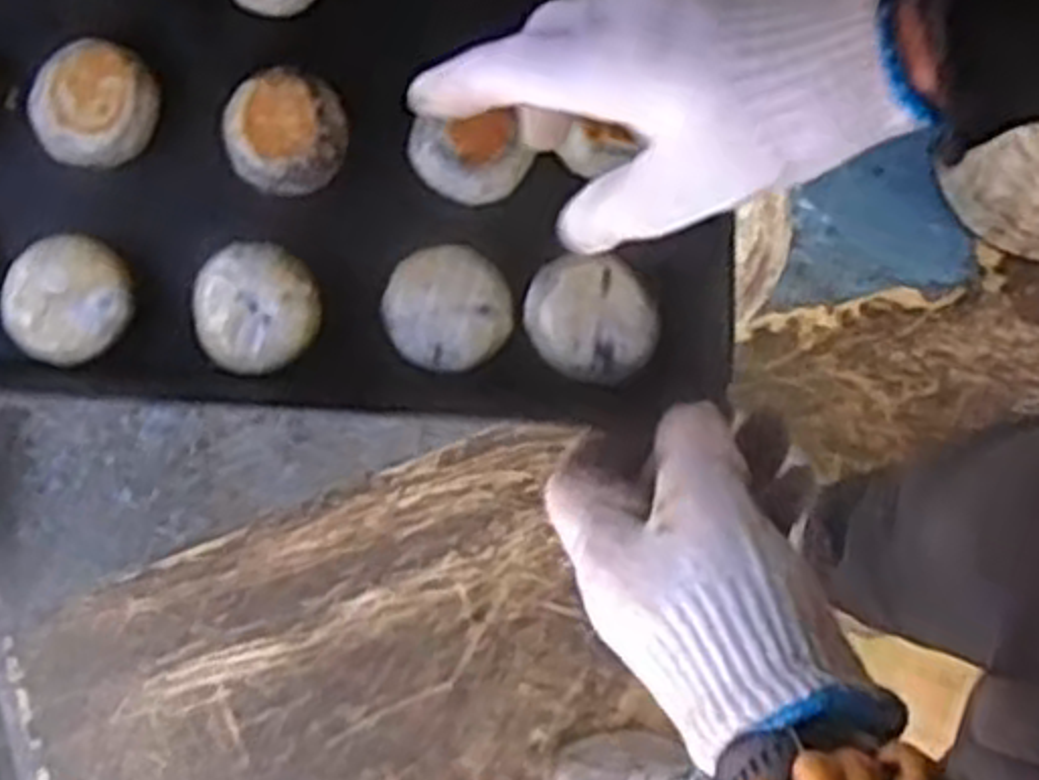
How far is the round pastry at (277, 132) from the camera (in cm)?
57.2
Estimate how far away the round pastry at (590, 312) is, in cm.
54.7
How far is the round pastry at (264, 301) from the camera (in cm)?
55.0
